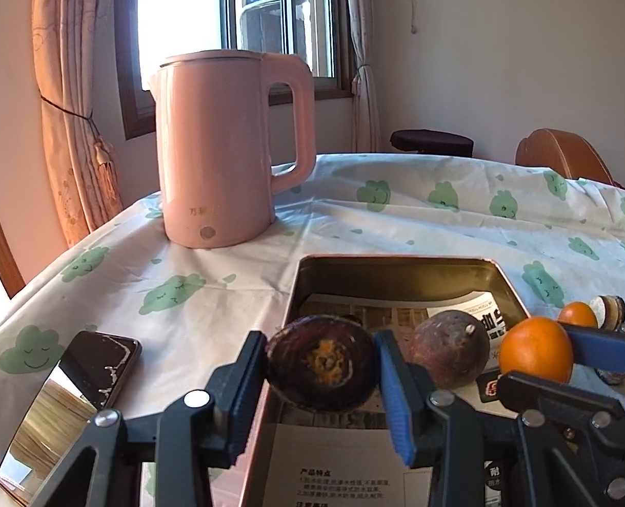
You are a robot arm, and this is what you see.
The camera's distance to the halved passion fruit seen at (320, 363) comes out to 0.101 meters.
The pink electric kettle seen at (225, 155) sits 0.306 meters from the camera.
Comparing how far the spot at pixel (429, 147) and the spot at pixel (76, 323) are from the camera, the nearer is the spot at pixel (76, 323).
